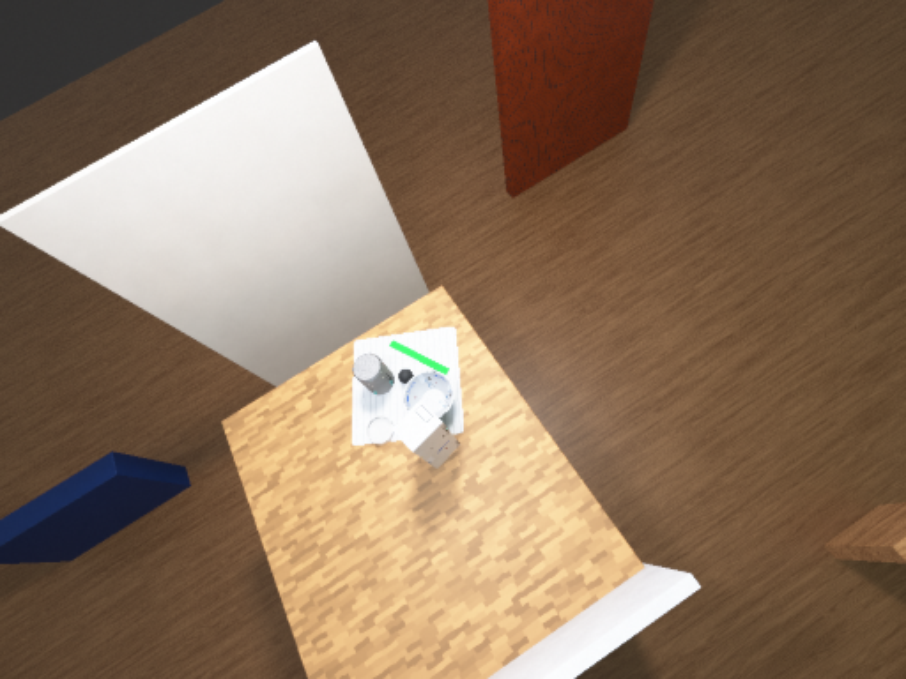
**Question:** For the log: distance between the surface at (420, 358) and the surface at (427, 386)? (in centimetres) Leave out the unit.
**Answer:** 9

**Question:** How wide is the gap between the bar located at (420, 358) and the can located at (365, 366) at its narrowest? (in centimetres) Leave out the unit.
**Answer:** 6

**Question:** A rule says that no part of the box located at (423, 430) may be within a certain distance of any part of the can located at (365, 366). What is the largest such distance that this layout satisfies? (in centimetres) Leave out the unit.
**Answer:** 16

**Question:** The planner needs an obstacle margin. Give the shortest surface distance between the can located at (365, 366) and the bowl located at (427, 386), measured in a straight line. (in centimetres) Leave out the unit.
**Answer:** 5

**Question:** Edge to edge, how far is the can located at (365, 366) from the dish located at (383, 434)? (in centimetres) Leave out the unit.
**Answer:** 6

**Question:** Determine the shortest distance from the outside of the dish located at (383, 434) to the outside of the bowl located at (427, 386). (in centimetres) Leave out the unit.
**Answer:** 6

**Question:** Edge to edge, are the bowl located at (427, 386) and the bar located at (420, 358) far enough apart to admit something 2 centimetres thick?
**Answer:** yes

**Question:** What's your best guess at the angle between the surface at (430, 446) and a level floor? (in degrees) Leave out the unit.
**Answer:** 89

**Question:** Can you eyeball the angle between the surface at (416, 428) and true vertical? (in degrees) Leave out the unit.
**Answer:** 89

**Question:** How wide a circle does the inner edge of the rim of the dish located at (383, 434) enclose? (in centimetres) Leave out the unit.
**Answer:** 7

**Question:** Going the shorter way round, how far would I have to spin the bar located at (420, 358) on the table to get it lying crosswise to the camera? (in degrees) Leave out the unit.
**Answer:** 31

